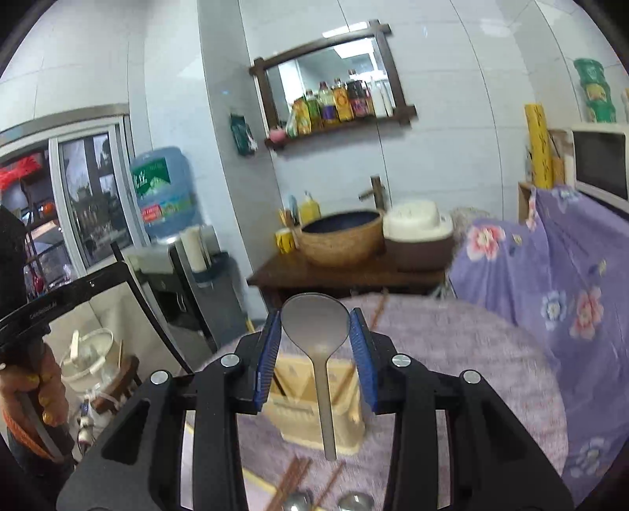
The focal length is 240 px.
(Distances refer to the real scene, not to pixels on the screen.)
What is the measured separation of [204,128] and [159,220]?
44.1cm

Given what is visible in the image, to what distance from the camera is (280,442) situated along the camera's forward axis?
0.31 metres

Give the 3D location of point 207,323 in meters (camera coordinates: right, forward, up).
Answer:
(-0.489, 0.986, -0.317)

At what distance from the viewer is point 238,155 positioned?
3.316ft

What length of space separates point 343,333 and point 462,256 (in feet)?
2.36

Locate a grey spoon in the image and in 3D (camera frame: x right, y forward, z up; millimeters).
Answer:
[317, 326], at (1, 125, -39)

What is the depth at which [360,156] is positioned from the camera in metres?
1.09

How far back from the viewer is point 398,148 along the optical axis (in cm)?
101.4

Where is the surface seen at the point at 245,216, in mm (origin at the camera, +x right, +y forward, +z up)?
(-314, 1056, 169)

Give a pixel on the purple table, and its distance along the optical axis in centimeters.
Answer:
[452, 353], 39.5 centimeters

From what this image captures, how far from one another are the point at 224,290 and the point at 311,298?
1.08 m

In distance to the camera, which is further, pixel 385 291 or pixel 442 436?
pixel 385 291

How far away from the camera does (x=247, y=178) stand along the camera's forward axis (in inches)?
41.93

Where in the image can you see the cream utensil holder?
(315, 408)

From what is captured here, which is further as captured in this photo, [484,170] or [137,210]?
[137,210]

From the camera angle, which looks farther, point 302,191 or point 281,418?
point 302,191

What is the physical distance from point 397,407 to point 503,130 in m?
1.28

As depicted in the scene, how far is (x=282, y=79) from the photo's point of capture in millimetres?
1053

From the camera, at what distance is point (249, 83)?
105.5 centimetres

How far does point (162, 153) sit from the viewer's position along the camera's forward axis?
79.9cm
